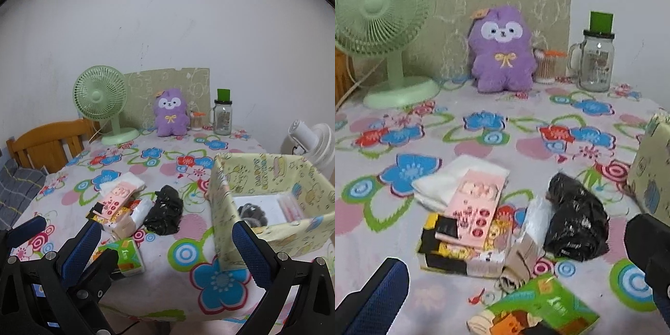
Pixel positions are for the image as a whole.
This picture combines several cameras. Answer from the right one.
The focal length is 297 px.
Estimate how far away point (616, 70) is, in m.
0.774
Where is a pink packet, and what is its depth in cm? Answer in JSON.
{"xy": [475, 209], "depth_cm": 24.5}
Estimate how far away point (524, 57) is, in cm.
59.7
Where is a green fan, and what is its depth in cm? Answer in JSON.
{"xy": [380, 10], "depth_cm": 38.8}
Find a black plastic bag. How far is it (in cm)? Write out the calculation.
Pixel: (577, 221)
Edge pixels: (551, 215), (608, 220)
Span in pixels = √((608 - 551)² + (220 - 215)²) = 57 px
Physical span ≈ 5.0 cm
Depth = focal length × physical span / span in pixels = 297 × 5.0 / 57 = 26.1 cm
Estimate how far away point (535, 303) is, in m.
0.181
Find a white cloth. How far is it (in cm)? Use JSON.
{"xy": [455, 180], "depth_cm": 28.9}
